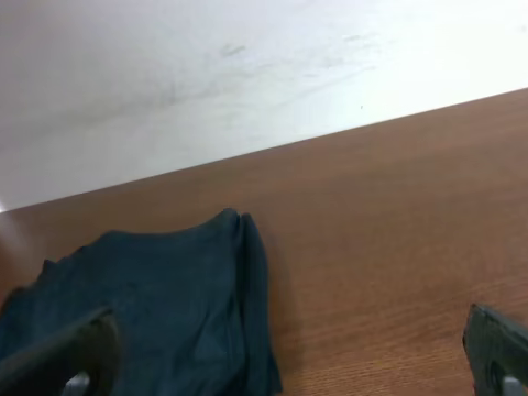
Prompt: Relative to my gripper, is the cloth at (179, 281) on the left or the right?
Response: left

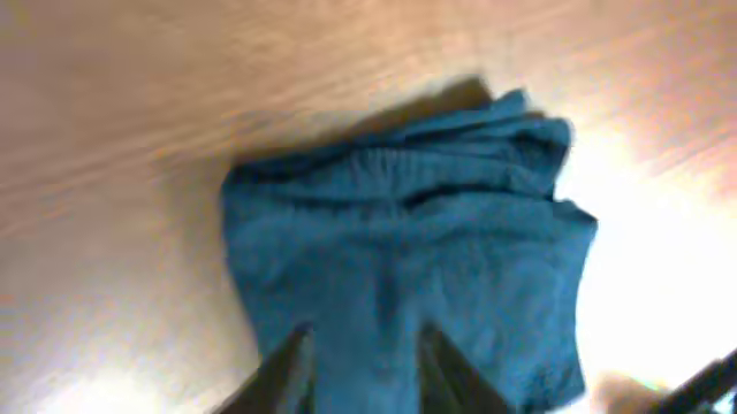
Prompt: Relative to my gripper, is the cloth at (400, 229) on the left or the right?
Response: right

